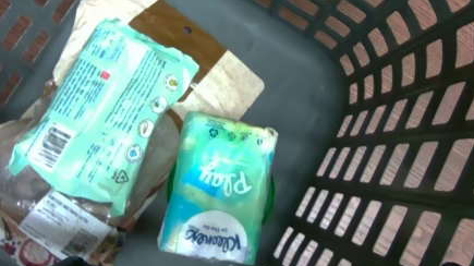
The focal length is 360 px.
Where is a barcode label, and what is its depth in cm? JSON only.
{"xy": [49, 146], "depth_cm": 22.1}
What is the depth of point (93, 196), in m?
0.237
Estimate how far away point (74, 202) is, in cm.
24.0
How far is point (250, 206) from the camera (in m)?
0.186
